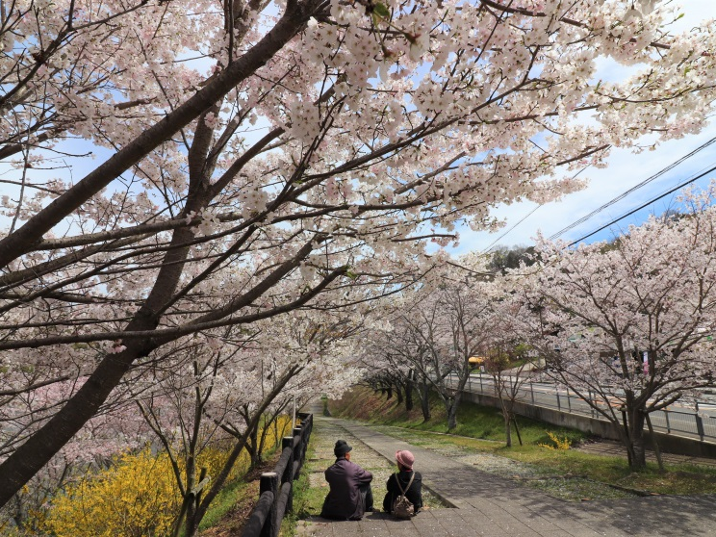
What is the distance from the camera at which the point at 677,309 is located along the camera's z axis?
354 inches

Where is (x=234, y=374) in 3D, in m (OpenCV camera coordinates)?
(-2.66, 2.28, 9.38)

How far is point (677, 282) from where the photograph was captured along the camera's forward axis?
28.6 feet

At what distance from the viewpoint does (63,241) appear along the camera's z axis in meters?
2.29

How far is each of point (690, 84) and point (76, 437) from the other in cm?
1156

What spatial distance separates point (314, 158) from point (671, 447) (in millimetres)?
13344

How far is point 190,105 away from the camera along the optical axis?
1.95 m

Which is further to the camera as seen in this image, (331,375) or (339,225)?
(331,375)

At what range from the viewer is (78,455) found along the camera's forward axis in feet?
35.5

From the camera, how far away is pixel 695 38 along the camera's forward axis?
2545 millimetres

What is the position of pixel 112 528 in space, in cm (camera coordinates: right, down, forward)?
(-374, 396, 663)

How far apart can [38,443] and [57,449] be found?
11 centimetres

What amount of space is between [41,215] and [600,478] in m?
9.95

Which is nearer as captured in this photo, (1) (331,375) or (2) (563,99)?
(2) (563,99)

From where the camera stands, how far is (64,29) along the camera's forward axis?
204cm

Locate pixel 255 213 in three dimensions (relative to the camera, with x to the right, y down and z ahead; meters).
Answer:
(-0.54, -0.29, 2.30)

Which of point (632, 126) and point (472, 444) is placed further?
point (472, 444)

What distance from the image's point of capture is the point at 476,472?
937 centimetres

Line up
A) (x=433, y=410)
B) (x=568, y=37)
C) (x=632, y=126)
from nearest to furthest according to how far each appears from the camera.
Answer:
(x=568, y=37), (x=632, y=126), (x=433, y=410)

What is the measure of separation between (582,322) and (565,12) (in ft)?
32.4

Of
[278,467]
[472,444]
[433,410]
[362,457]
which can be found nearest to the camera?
[278,467]

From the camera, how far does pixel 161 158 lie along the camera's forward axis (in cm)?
402

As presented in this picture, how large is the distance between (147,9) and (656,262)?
999 cm
